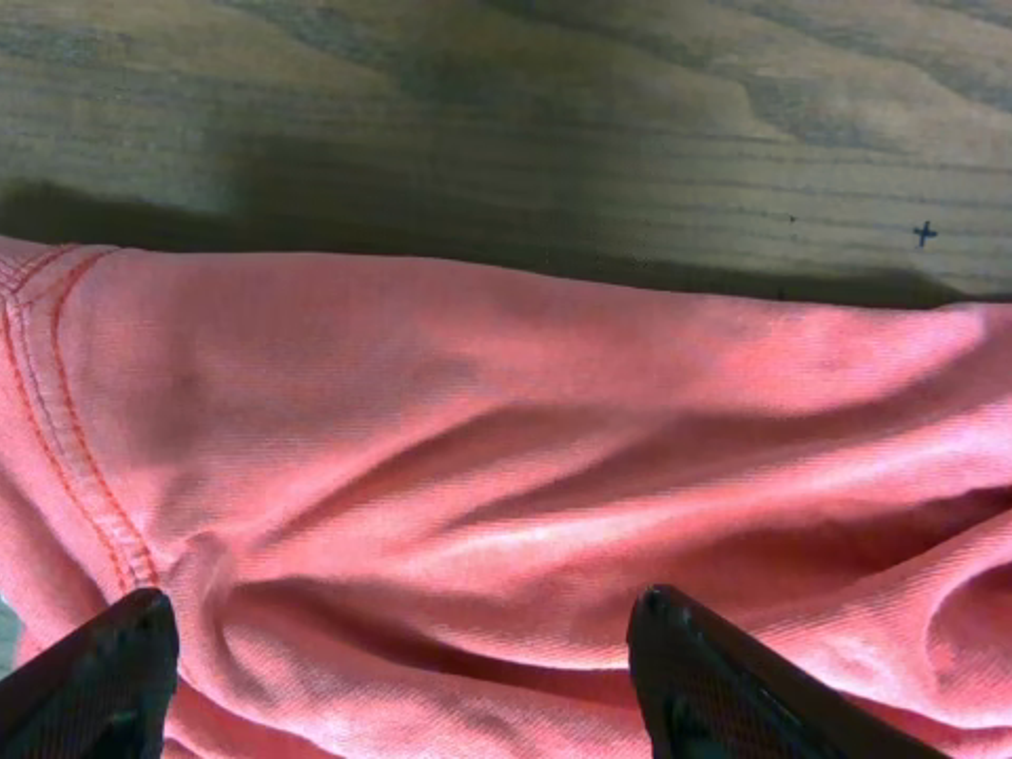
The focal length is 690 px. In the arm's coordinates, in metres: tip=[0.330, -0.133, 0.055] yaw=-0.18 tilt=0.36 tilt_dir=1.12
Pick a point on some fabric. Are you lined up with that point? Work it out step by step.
Fabric: at (403, 452)
Where the gripper would land: (377, 514)
Gap right in the picture ≈ 0.006 m
Gap up in the picture ≈ 0.013 m
Picture right, in the arm's axes = (cos(yaw), sin(yaw)) = (cos(-0.18), sin(-0.18)) = (0.984, -0.179)
Picture up, in the arm's axes = (-sin(yaw), cos(yaw)) = (0.179, 0.984)
Move = gap right × picture right + gap up × picture up = 0.006 × (0.984, -0.179) + 0.013 × (0.179, 0.984) = (0.008, 0.012) m
Target = tip + move = (0.330, -0.133) + (0.008, 0.012) = (0.338, -0.121) m
Distance to move = √(0.008² + 0.012²) = 0.014 m
Lined up (within 0.02 m)? 0.014 < 0.02, so yes
